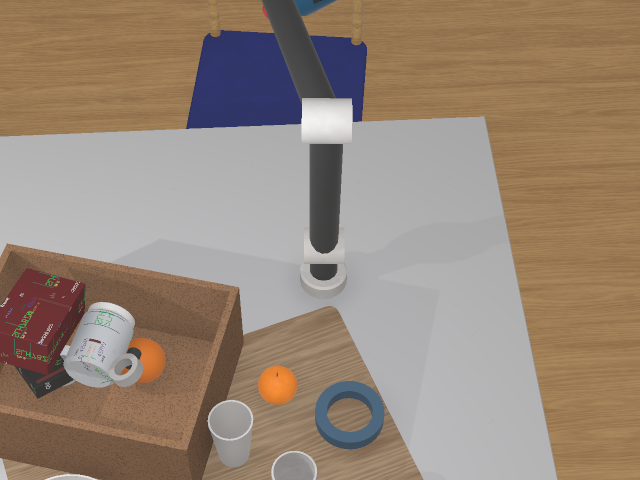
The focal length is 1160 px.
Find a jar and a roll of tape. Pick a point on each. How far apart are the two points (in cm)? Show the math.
Jar: pixel (99, 343), depth ≈ 185.1 cm
Roll of tape: pixel (344, 436), depth ≈ 188.7 cm
Difference across the image ≈ 42.1 cm
Depth difference = 188.7 - 185.1 = 3.6 cm
Straight-line distance = √(difference across the image² + depth difference²) = √(42.1² + 3.6²) = 42.3 cm
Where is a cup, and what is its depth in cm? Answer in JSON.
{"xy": [231, 426], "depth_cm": 187.3}
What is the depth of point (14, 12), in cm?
384.4
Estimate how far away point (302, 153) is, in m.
2.29
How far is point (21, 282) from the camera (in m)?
1.85
